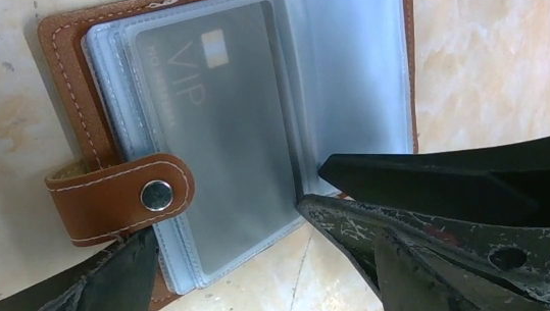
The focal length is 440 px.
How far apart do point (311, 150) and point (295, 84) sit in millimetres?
29

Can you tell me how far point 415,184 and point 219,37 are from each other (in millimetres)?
90

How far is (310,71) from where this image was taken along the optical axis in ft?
0.591

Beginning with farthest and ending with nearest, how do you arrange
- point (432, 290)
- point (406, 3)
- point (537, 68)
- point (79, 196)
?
point (537, 68) → point (406, 3) → point (79, 196) → point (432, 290)

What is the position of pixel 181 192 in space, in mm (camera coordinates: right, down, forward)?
(-29, 11, 132)

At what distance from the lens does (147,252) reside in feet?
0.439

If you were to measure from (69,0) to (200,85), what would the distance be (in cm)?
4.5

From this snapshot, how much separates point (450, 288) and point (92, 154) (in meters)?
0.104

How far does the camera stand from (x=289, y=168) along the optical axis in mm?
179

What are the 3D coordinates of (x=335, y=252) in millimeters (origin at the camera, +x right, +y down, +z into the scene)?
(30, 48, 217)

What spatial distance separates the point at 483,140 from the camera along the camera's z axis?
0.286 metres

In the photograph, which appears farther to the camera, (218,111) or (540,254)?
(218,111)

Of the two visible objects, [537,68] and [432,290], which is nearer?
[432,290]

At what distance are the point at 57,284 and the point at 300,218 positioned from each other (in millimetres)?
115

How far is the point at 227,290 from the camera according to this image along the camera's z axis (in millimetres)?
180

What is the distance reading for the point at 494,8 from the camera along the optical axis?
0.267 meters

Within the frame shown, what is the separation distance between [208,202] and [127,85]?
0.049 meters

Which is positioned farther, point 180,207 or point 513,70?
point 513,70

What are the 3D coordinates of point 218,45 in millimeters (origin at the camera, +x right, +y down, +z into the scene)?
(-19, -37, 151)

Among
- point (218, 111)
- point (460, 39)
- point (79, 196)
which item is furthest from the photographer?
point (460, 39)

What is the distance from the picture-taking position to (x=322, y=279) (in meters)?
0.216

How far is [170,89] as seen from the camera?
0.141 m

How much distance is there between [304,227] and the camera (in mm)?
202
